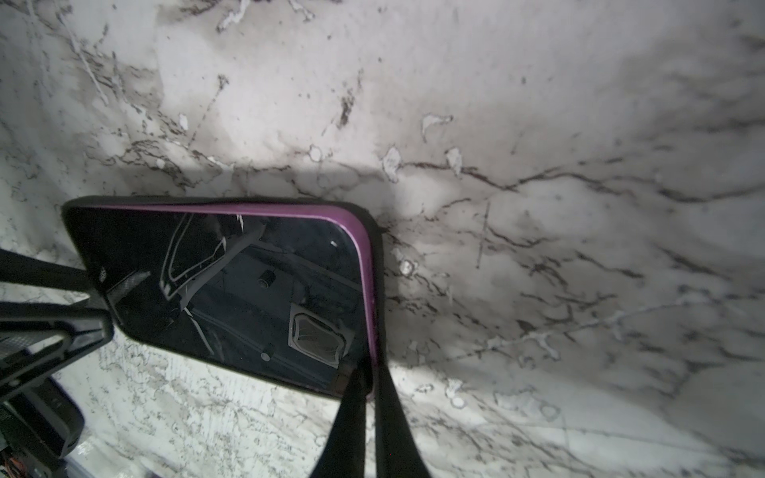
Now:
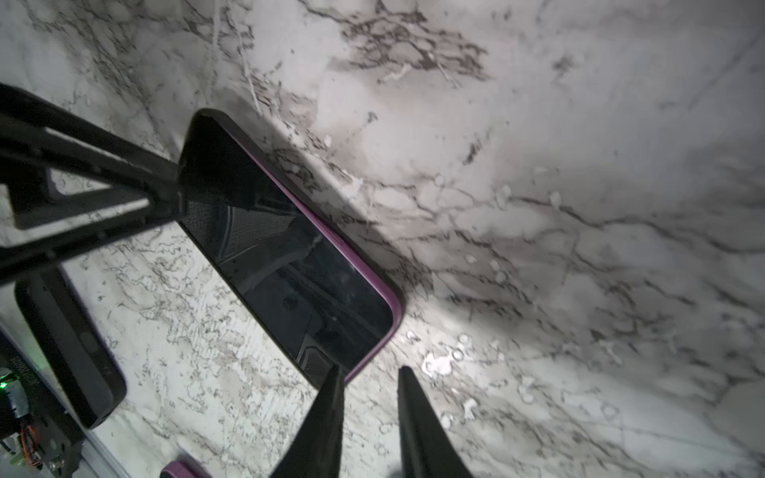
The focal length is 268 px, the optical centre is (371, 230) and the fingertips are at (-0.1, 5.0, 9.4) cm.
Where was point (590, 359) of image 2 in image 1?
[521, 354]
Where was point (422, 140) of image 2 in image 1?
[284, 103]
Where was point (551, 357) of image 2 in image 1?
[477, 356]
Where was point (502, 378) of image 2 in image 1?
[427, 382]
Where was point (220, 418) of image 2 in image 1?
[170, 438]
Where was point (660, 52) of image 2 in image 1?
out of view
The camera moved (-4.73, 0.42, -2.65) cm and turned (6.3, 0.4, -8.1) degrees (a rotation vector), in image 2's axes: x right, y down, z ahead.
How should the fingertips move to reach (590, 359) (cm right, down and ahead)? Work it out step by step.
In image 1: (521, 354)
Lens distortion: small
With the camera's turn undone = (521, 354) rotated by (-6.3, -0.4, 8.1) degrees = (506, 413)
Shift in x = 506 - 590 = -84 px
Pixels from centre = 506 - 371 = 135 px
Depth = (focal length * move right - pixels from centre * move ahead) / shift = (268 * (-4.73) - 135 * (-2.65)) / (-84) = (-1267.64 - (-357.75)) / (-84) = -909.89 / (-84) = 10.8 cm
Right of the camera: about 8.8 cm
Down from the camera: about 4.9 cm
Offset = (right, down, depth) - fingertips = (8.8, 4.9, 10.8) - (-0.1, 5.0, 9.4) = (8.9, -0.1, 1.4) cm
Between the fingers? no
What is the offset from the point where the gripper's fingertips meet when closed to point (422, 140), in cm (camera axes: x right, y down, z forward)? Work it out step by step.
In image 1: (284, 103)
Lens distortion: small
With the camera's turn undone = (284, 103) rotated by (-6.3, -0.4, 8.1) degrees = (302, 127)
Shift in x = 302 - 422 = -120 px
Pixels from centre = 302 - 371 = -69 px
Depth = (focal length * move right - pixels from centre * move ahead) / shift = (268 * (-4.73) - (-69) * (-2.65)) / (-120) = (-1267.64 - 182.85) / (-120) = -1450.49 / (-120) = 12.1 cm
Right of the camera: about 2.3 cm
Down from the camera: about -3.8 cm
Offset = (right, down, depth) - fingertips = (2.3, -3.8, 12.1) - (-0.1, 5.0, 9.4) = (2.4, -8.8, 2.7) cm
Between the fingers? no
